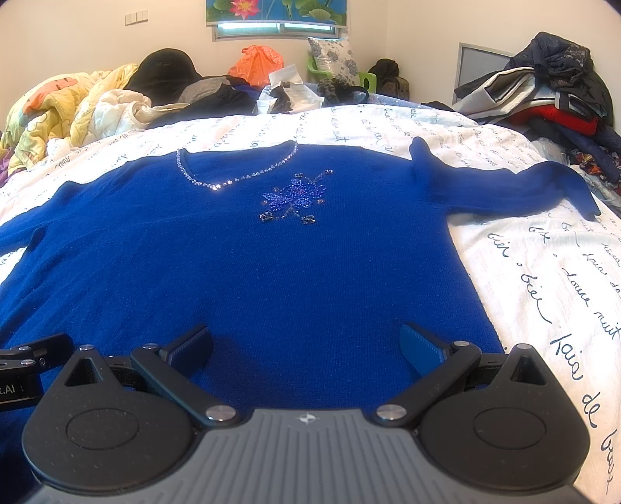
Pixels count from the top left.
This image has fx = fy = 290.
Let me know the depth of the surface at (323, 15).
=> The surface at (323, 15) has a depth from the camera of 1.82 meters.
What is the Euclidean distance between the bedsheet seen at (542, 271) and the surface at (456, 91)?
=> The 3D distance between the bedsheet seen at (542, 271) and the surface at (456, 91) comes to 2.17 meters.
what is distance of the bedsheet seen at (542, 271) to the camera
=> The z-distance from the camera to the bedsheet seen at (542, 271) is 0.18 meters.
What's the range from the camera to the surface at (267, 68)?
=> The distance from the camera to the surface at (267, 68) is 1.25 meters.
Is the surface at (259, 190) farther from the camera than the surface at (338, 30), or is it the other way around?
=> Looking at the surface at (259, 190) and the surface at (338, 30), the one further back is the surface at (338, 30).
